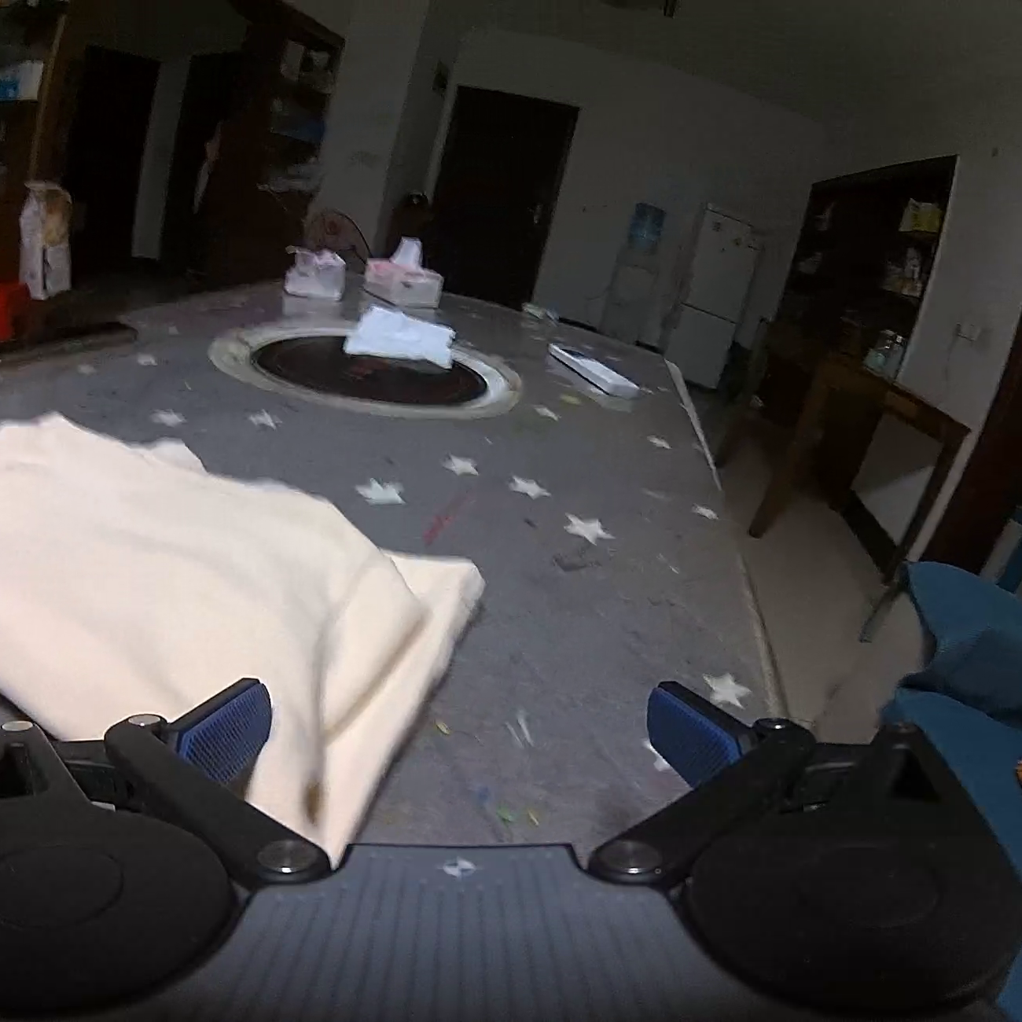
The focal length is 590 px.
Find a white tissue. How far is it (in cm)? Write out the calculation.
Pixel: (386, 332)
Edge pixels: (355, 329), (451, 342)
Size in pixels = sqrt((451 - 355)^2 + (342 - 329)^2) = 97 px
Physical size ≈ 11.6 cm
Depth = focal length * physical size / size in pixels = 590 * 11.6 / 97 = 70.6 cm
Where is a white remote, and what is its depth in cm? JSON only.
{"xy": [604, 377], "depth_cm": 66.5}
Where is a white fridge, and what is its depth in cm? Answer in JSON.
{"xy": [700, 328], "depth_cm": 404.5}
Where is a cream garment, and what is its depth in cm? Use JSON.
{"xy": [106, 612], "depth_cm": 17.8}
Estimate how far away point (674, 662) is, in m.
0.260
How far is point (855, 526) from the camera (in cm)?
244.7
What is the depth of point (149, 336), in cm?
52.9
